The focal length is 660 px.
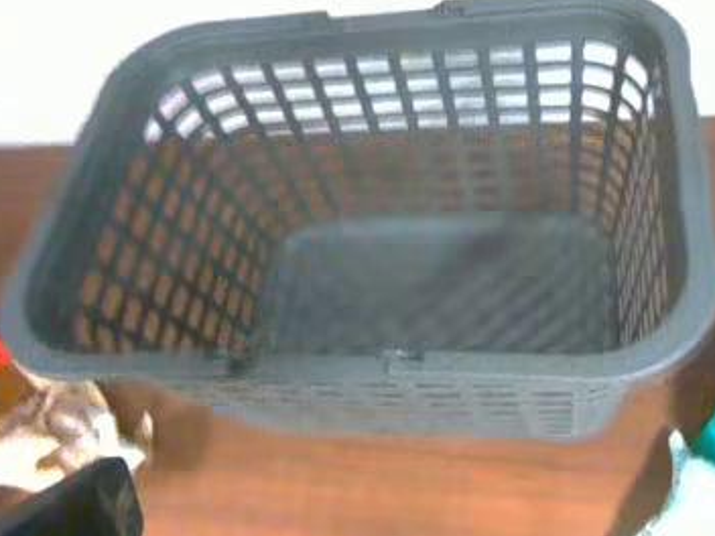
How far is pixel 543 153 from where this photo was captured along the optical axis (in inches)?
24.08

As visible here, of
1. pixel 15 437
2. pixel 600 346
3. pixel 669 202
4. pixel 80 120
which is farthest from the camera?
pixel 80 120

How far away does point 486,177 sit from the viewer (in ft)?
2.141

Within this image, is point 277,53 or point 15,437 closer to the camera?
point 277,53

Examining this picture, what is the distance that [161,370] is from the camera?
40.0cm

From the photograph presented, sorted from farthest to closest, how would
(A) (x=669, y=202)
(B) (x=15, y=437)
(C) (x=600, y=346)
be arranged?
(B) (x=15, y=437)
(C) (x=600, y=346)
(A) (x=669, y=202)

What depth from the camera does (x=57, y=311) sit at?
47.0 cm

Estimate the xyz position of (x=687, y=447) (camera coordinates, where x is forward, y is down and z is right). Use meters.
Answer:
(0.519, 0.152, 0.276)

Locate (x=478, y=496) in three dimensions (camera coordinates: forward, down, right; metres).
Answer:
(0.574, 0.200, 0.107)

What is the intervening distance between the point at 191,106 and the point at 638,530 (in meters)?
0.526

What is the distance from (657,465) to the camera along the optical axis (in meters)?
0.539

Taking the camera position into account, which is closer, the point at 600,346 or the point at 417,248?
the point at 600,346

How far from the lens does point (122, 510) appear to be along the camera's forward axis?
0.099m

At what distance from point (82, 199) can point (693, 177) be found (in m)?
0.410

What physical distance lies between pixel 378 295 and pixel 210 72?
0.864ft

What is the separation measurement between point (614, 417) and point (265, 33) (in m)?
0.449

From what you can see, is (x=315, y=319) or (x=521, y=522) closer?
(x=521, y=522)

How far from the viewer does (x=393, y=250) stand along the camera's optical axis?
707 millimetres

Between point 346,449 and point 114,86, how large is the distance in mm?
370

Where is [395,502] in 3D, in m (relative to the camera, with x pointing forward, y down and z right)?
(0.593, 0.208, 0.035)

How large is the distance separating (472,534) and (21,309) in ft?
1.253

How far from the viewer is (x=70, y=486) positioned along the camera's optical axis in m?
0.089

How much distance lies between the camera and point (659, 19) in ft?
1.395
